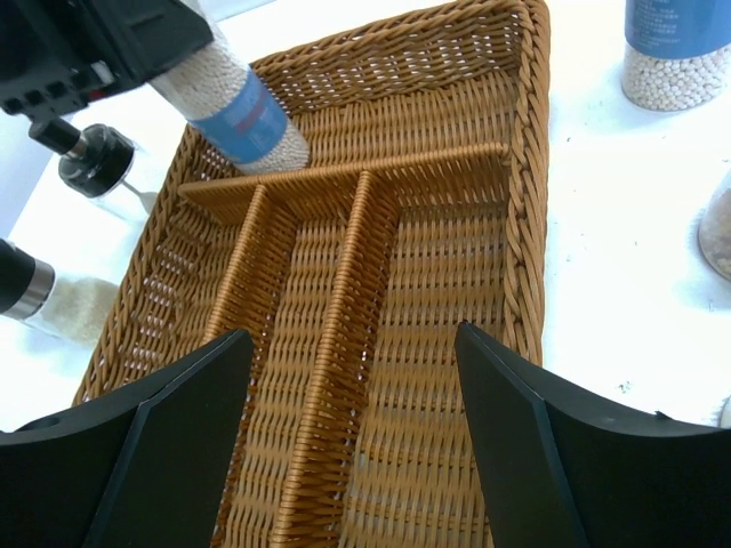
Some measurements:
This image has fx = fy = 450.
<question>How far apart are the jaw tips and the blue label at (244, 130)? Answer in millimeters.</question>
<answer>231 mm.</answer>
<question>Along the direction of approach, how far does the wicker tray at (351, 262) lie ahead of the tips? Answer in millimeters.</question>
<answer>89 mm.</answer>
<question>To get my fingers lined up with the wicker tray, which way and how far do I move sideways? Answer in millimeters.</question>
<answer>Left 4 mm.</answer>
